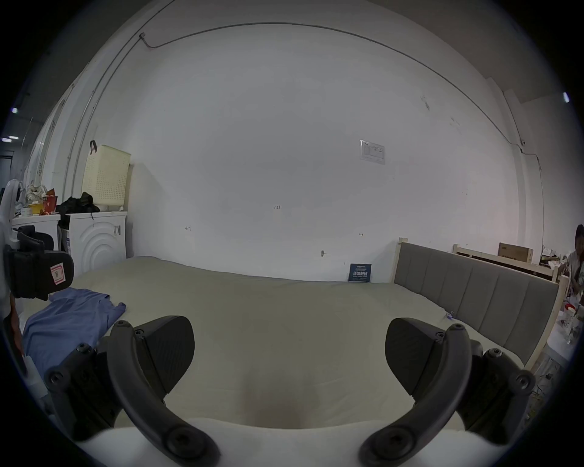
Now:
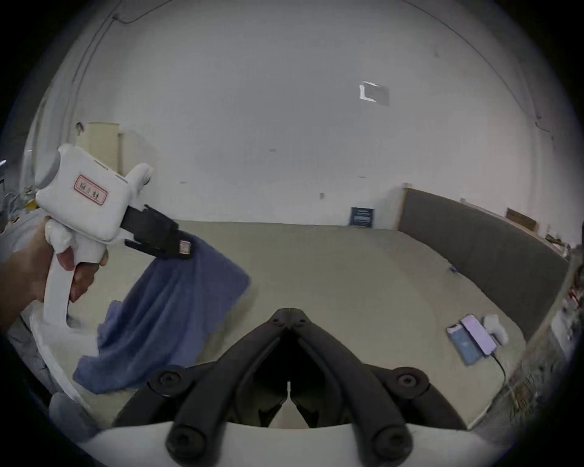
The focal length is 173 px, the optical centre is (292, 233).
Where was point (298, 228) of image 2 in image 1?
[299, 285]
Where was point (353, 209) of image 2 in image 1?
[352, 265]
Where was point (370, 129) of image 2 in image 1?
[368, 189]
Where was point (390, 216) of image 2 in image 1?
[386, 270]
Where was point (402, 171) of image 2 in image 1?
[397, 226]
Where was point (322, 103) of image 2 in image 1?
[325, 163]
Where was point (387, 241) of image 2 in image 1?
[385, 295]
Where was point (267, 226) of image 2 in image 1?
[269, 281]
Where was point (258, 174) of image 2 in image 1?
[262, 230]
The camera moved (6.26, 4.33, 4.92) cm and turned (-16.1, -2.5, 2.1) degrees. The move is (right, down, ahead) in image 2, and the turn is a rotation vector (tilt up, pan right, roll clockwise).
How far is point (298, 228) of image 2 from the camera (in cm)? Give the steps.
In image 1: (299, 285)
Lens distortion: small
Corrected for the turn = (299, 285) rotated by (16.1, 2.5, -2.1) degrees = (307, 235)
Parallax in x = 307 - 298 = 9 px, too small to triangulate
Depth by eye ≈ 103.3 cm
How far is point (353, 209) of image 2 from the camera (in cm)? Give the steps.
In image 1: (352, 265)
Lens distortion: small
Corrected for the turn = (352, 265) rotated by (16.1, 2.5, -2.1) degrees = (360, 214)
Parallax in x = 360 - 353 = 7 px, too small to triangulate
Depth by eye ≈ 115.9 cm
